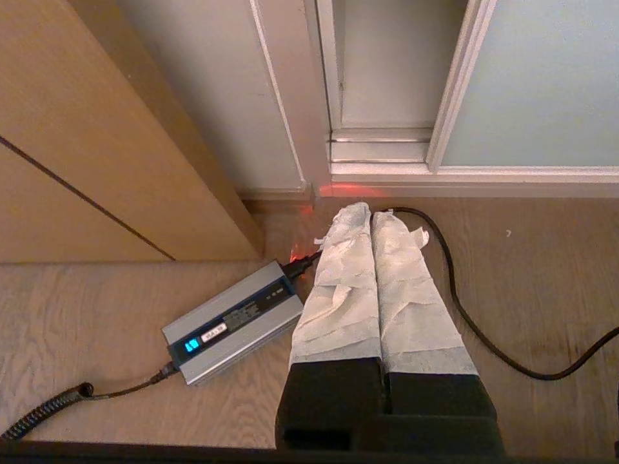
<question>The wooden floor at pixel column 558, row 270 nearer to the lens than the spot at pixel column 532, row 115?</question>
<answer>No.</answer>
